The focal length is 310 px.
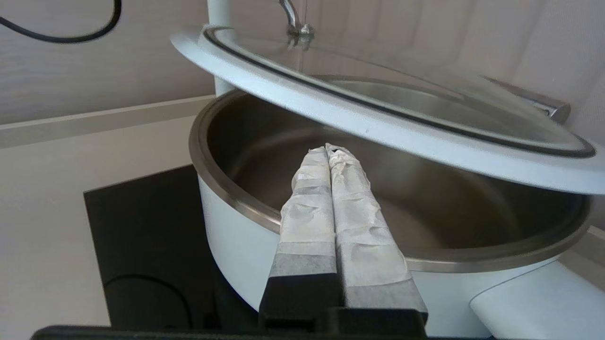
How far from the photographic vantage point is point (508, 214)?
26.8cm

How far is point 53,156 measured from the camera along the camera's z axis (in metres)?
0.409

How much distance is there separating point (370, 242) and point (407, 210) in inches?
11.41

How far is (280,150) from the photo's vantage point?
40.1 centimetres

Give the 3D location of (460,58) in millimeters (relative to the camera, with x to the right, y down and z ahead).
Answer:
(214, -155, 417)

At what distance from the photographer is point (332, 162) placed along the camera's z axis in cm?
12.3

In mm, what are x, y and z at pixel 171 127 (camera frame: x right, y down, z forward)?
(-220, -72, 504)

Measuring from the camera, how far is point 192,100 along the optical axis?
1.823 feet

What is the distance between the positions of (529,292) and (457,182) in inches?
7.17

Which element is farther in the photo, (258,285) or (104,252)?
(104,252)

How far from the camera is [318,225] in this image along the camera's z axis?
0.090m

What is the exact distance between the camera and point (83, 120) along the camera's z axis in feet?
1.521

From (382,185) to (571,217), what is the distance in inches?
7.93

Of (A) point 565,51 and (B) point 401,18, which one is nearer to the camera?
(A) point 565,51

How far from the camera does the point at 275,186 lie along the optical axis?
14.72 inches

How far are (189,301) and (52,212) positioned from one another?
7.84 inches

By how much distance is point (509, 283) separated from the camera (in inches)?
6.47

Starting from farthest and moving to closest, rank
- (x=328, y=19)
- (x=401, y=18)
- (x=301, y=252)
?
(x=328, y=19), (x=401, y=18), (x=301, y=252)

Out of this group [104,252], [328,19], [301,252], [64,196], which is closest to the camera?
[301,252]

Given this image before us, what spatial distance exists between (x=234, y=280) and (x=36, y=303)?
0.509 feet

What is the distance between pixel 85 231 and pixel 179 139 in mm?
203

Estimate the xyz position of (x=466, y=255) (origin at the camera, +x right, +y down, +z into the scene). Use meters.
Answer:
(0.081, 0.042, 0.152)
